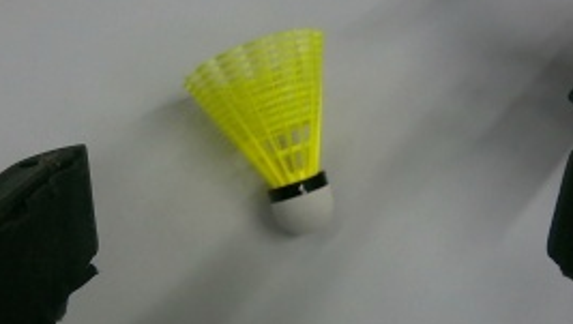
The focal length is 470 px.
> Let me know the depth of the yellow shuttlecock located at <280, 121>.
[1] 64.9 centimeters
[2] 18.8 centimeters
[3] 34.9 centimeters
[2] 18.8 centimeters
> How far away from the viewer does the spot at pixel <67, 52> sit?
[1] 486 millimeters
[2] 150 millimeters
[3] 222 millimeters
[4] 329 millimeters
[3] 222 millimeters
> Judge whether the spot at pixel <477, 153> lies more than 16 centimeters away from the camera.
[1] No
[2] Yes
[2] Yes
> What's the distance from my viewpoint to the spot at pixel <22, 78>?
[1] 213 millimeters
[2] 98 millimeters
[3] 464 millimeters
[1] 213 millimeters
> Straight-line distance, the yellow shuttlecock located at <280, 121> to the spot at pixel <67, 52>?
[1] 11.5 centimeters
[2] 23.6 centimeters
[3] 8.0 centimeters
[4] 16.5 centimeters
[1] 11.5 centimeters
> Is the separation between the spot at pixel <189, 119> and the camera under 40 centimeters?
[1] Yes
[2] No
[1] Yes
